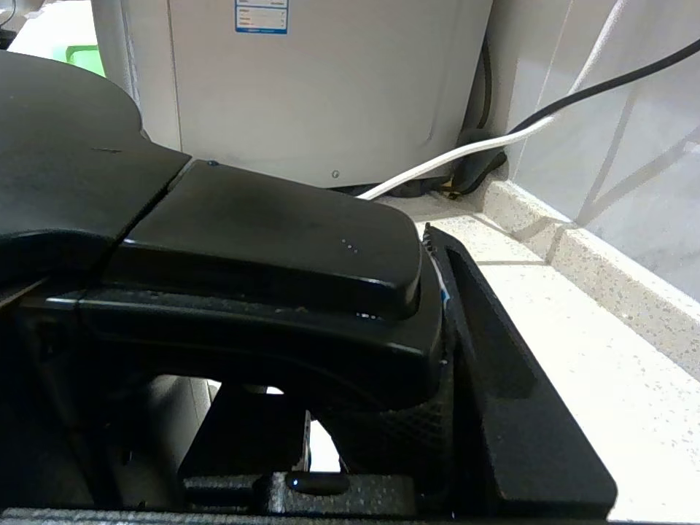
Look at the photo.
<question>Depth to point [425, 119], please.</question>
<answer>Close to 533 mm.</answer>
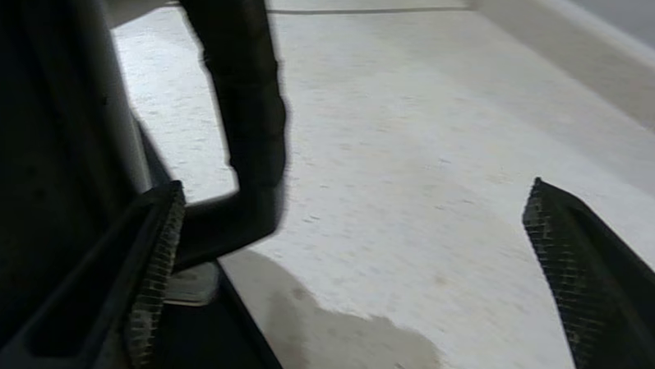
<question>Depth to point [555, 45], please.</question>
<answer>Close to 485 mm.</answer>
